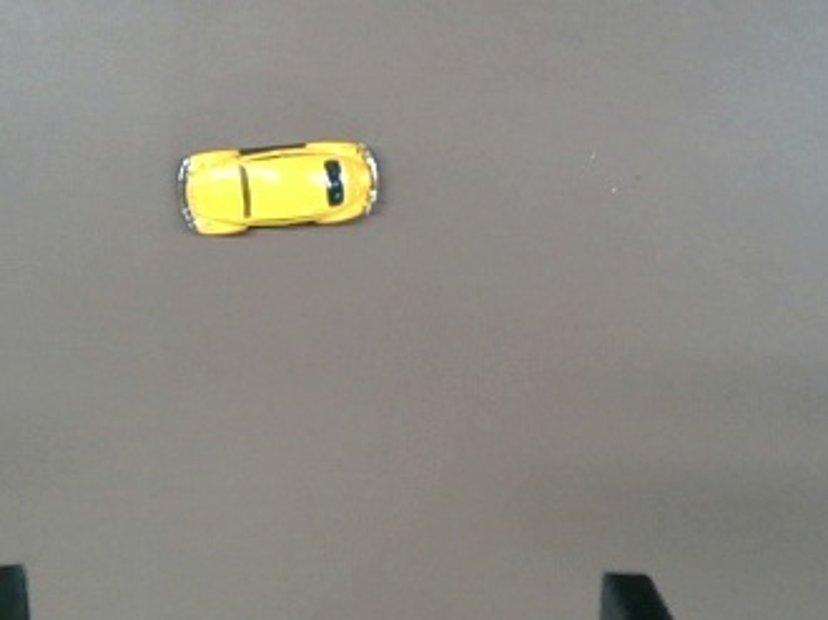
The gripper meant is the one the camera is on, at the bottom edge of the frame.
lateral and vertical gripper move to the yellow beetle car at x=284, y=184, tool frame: Left: 1.7 in, up: 1.8 in.
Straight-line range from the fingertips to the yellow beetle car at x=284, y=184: 15.2 in.
